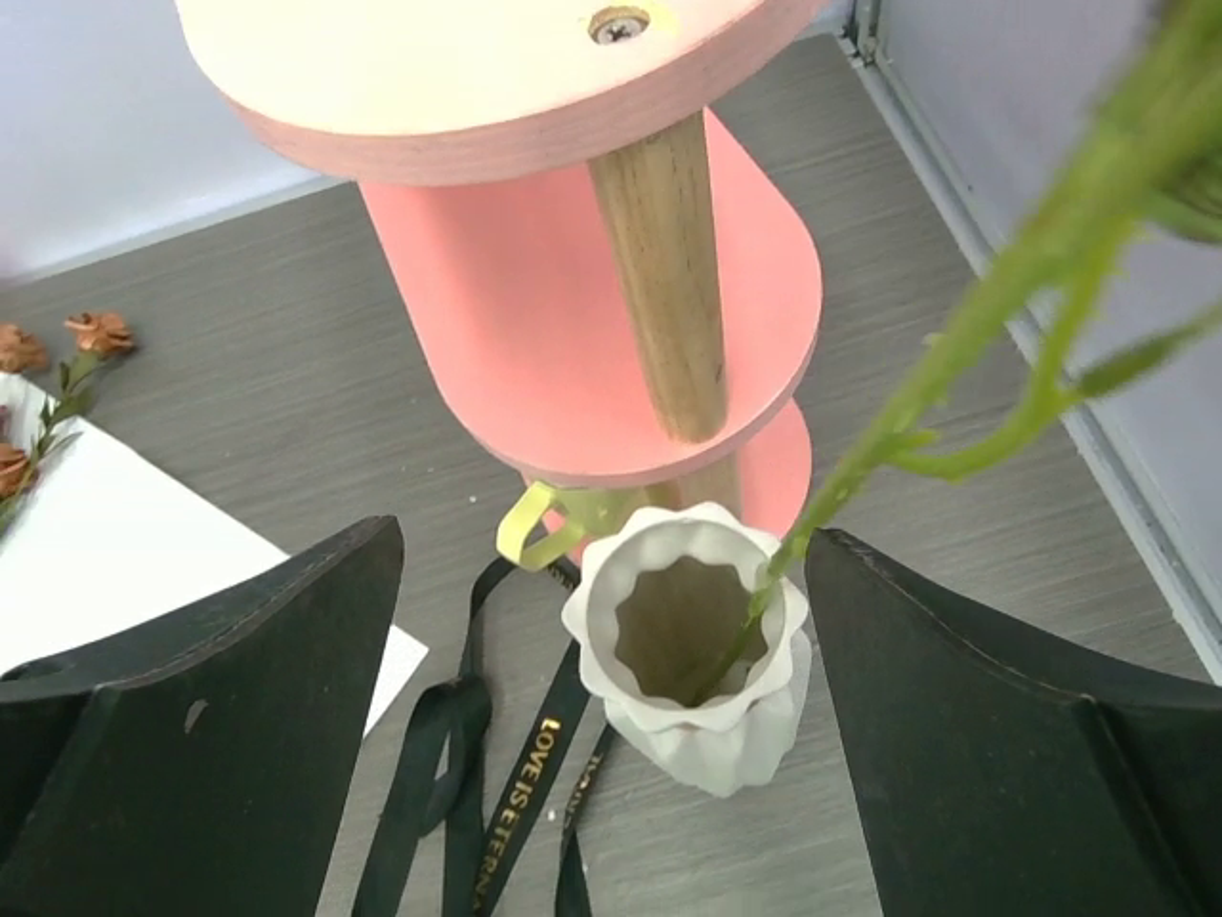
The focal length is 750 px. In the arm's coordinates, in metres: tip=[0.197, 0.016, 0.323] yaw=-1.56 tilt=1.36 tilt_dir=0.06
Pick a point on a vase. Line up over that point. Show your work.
Vase: pixel (655, 612)
Where the gripper would land: (719, 740)
Error right in the picture ≈ -0.005 m
Error up in the picture ≈ 0.017 m
Picture right, in the arm's axes = (cos(yaw), sin(yaw)) = (cos(-1.56), sin(-1.56)) = (0.011, -1.000)
Picture up, in the arm's axes = (-sin(yaw), cos(yaw)) = (1.000, 0.011)
Move = error right · picture right + error up · picture up = -0.005 · (0.011, -1.000) + 0.017 · (1.000, 0.011) = (0.017, 0.005) m
Goal = tip + move = (0.197, 0.016) + (0.017, 0.005) = (0.214, 0.021) m
Distance to move = √(0.017² + 0.005²) = 0.018 m
Lined up already (within 0.02 m)? 0.018 < 0.02, so yes
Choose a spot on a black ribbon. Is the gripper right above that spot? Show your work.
Black ribbon: pixel (451, 711)
Where the gripper would land: (719, 740)
Error right in the picture ≈ -0.156 m
Error up in the picture ≈ 0.016 m
Picture right, in the arm's axes = (cos(yaw), sin(yaw)) = (cos(-1.56), sin(-1.56)) = (0.011, -1.000)
Picture up, in the arm's axes = (-sin(yaw), cos(yaw)) = (1.000, 0.011)
Move = error right · picture right + error up · picture up = -0.156 · (0.011, -1.000) + 0.016 · (1.000, 0.011) = (0.014, 0.156) m
Goal = tip + move = (0.197, 0.016) + (0.014, 0.156) = (0.211, 0.172) m
Distance to move = √(0.014² + 0.156²) = 0.157 m
Lined up (within 0.02 m)? 0.157 ≥ 0.02, so no
